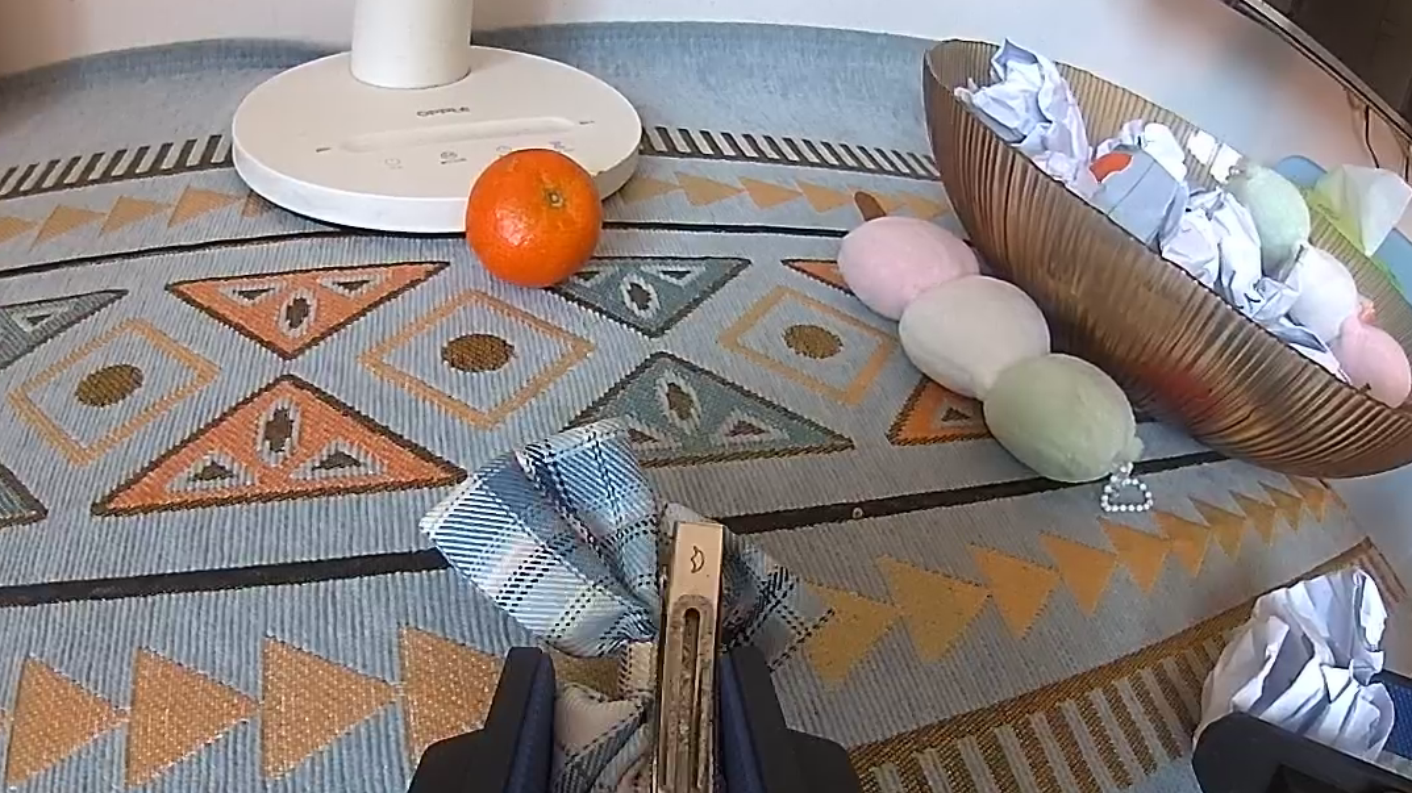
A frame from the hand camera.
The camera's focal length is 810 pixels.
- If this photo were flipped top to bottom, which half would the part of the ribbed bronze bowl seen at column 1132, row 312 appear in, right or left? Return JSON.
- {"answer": "right"}
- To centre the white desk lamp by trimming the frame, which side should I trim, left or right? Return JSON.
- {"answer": "right"}
